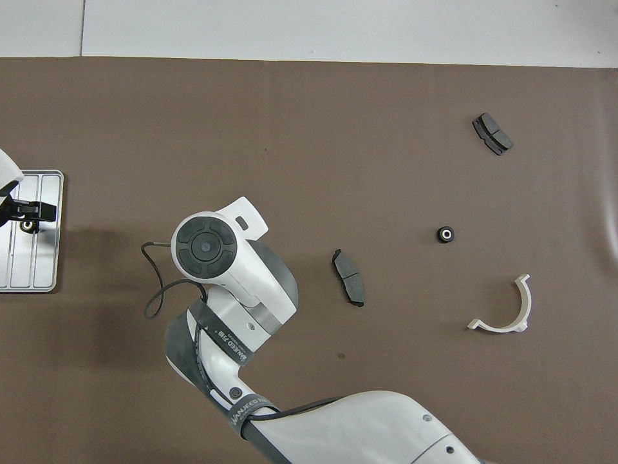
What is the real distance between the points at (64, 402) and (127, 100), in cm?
60.3
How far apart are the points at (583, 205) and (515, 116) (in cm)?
22.6
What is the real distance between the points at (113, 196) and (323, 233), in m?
0.428
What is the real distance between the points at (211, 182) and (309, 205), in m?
0.205
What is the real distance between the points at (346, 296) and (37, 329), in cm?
59.9
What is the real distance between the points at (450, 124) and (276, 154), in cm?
36.7
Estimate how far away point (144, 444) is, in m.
0.822
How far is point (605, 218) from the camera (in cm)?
88.7
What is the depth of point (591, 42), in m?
0.939
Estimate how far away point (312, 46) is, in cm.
93.8
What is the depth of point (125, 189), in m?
0.889
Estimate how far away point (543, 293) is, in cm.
86.2
